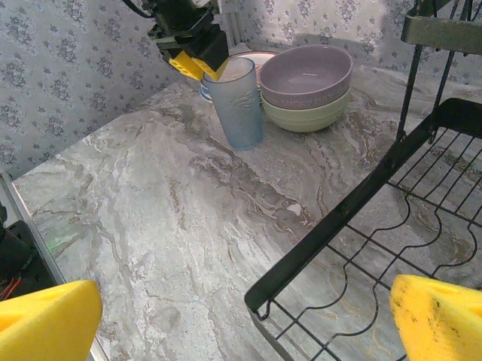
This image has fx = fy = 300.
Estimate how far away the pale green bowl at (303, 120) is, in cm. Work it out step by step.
Actual span ≈ 12.8 cm
Edges: (267, 114), (344, 109)
Span in pixels = √((344 − 267)² + (114 − 109)²) = 77 px
Depth = focal length × actual span / span in pixels = 300 × 12.8 / 77 = 49.9 cm
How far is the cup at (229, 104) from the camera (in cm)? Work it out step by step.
Actual span ≈ 7.2 cm
Edges: (214, 106), (258, 101)
Span in pixels = √((258 − 214)² + (106 − 101)²) = 44 px
Depth = focal length × actual span / span in pixels = 300 × 7.2 / 44 = 49.1 cm
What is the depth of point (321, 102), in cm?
45.1
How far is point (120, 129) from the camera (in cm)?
67.7
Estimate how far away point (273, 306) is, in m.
0.334
